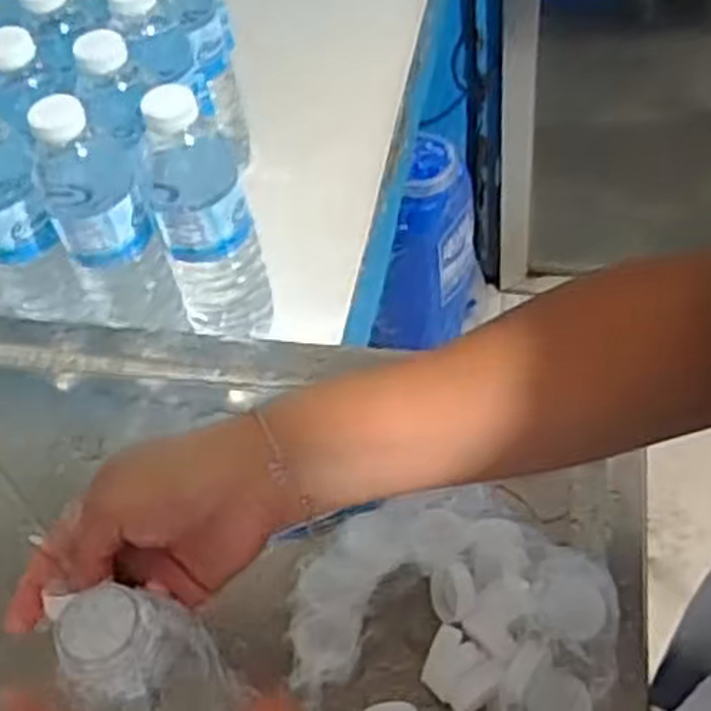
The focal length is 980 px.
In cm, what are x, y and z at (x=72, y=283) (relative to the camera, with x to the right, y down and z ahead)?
(-19.5, -5.0, 68.2)

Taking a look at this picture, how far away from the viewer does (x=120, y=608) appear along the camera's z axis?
0.343 metres

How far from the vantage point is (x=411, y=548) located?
21.15 inches

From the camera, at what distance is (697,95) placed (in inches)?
81.27

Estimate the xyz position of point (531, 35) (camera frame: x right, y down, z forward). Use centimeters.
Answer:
(25.8, -46.9, 140.7)

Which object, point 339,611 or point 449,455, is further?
point 339,611

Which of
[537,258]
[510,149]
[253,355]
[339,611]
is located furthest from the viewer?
[537,258]

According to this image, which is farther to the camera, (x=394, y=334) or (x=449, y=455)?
(x=394, y=334)

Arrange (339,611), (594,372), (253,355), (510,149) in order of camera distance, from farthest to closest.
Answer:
(510,149)
(253,355)
(339,611)
(594,372)

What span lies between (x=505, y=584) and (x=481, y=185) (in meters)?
1.134

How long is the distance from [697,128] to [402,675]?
69.75 inches

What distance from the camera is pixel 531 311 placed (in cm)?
43.9

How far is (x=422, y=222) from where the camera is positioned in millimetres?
1444

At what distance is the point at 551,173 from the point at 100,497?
1600 millimetres

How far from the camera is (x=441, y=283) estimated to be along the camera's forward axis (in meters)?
1.551

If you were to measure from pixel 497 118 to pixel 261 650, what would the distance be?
3.689ft

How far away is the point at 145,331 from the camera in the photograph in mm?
670

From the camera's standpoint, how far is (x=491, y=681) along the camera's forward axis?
1.604ft

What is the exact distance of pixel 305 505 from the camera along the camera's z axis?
43.7 cm

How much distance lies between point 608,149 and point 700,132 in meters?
0.216

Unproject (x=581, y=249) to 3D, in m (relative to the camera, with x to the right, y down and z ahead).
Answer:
(0.430, -0.201, 1.832)

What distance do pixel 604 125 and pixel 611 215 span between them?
0.241 m

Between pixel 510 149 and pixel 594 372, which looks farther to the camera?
pixel 510 149
